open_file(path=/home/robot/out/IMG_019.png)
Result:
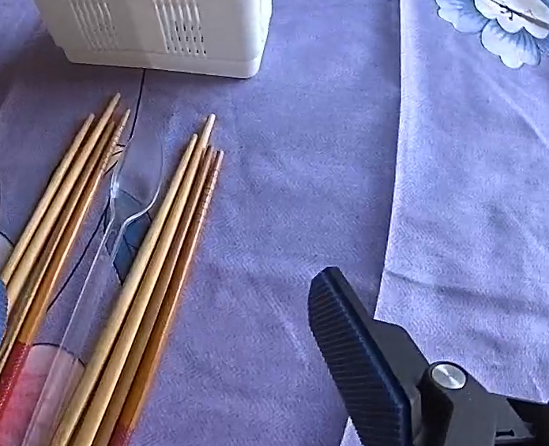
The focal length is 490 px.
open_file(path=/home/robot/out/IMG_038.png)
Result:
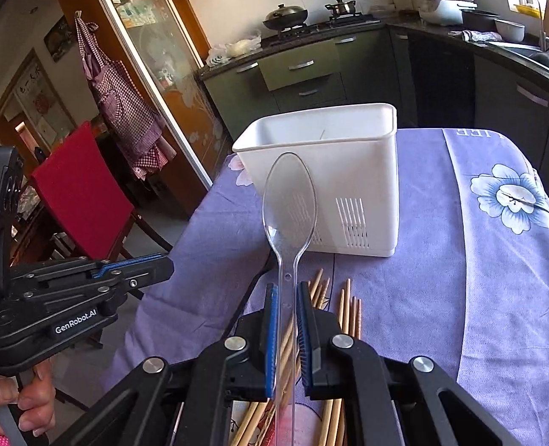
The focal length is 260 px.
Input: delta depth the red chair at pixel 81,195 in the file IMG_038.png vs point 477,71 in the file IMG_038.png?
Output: 0.352 metres
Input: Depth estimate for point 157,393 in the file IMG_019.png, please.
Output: 0.201 metres
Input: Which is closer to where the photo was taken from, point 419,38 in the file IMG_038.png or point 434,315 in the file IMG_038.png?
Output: point 434,315 in the file IMG_038.png
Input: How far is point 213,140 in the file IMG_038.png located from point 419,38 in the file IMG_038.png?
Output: 1.352 metres
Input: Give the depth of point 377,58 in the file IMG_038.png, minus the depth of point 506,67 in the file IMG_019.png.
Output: 1.057 metres
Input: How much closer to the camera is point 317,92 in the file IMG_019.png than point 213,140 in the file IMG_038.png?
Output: 1.322 metres
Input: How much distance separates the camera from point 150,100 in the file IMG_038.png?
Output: 1.049 metres
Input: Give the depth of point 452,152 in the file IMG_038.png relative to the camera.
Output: 0.344 metres
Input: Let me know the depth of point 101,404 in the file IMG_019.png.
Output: 0.192 metres
